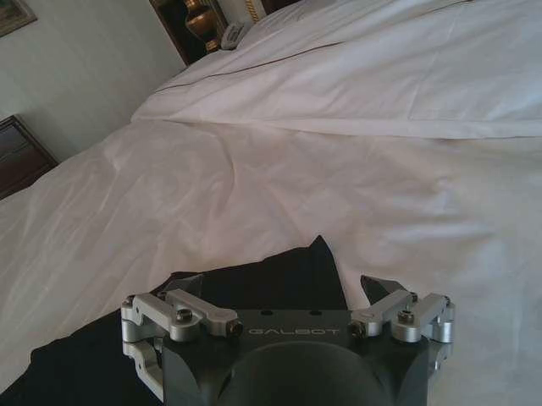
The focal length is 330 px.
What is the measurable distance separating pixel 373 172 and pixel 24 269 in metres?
0.649

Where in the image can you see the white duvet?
(339,169)

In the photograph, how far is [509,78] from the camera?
12.70 inches

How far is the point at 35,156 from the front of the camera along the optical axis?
8.266 ft

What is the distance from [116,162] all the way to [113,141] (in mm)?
348

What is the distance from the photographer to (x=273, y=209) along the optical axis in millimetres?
410

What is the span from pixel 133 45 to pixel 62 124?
989 millimetres

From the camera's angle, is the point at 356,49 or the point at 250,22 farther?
the point at 250,22

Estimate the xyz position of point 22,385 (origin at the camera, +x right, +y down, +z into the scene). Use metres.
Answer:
(-0.264, 0.194, 0.356)

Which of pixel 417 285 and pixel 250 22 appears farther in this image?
pixel 250 22

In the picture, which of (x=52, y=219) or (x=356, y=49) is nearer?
(x=356, y=49)

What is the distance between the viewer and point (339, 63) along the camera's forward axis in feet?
1.699

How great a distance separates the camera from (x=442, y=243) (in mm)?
282

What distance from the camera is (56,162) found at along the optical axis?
261.0 centimetres

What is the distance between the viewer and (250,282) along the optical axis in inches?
13.41

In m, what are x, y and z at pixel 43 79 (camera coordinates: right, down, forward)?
(-1.912, -1.080, 2.811)

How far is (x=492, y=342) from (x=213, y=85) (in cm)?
78.4

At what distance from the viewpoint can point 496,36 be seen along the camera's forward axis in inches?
13.97
